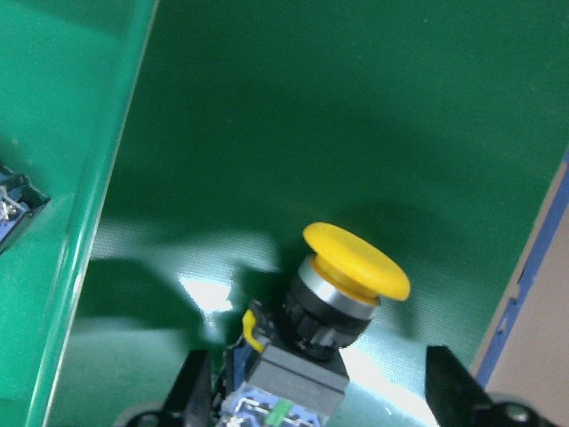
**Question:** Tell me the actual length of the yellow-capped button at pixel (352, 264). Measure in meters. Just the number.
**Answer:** 0.038

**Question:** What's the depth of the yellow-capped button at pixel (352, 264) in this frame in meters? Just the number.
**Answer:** 0.127

